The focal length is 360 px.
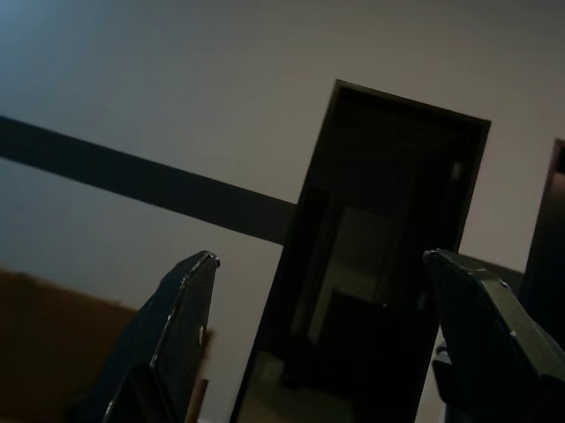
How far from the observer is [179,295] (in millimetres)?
82

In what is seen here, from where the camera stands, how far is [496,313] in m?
0.076
